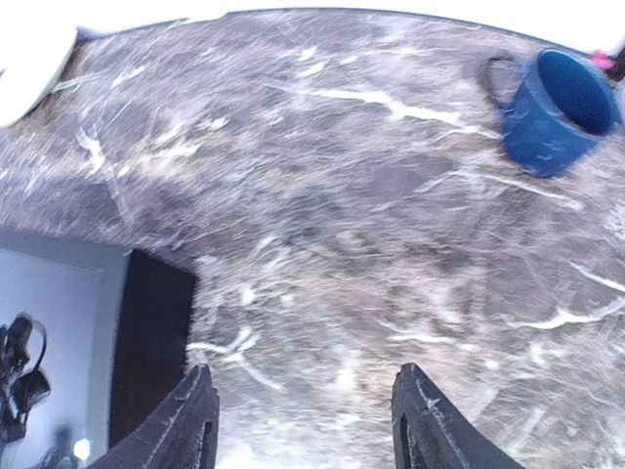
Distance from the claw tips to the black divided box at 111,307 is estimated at 12.9 cm.
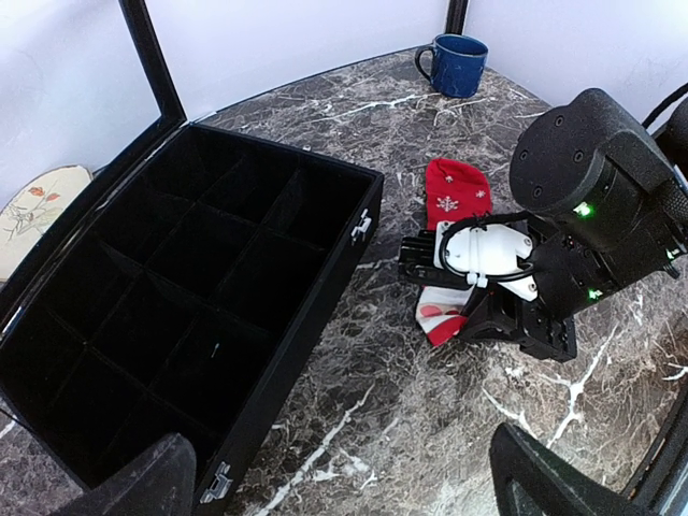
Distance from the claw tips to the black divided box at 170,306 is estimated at 26.6 cm.
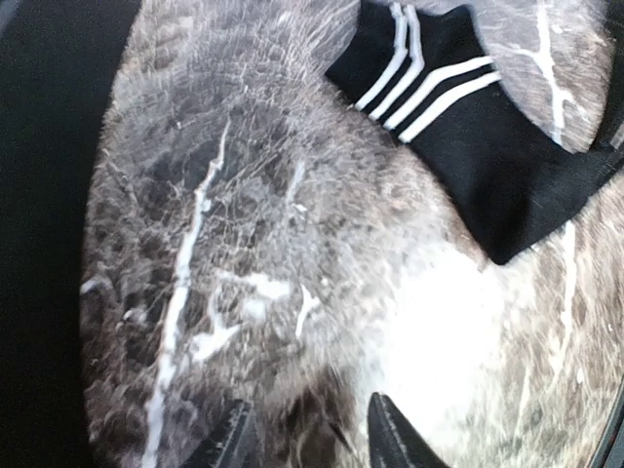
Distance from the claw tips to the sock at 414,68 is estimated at 15.4 cm.
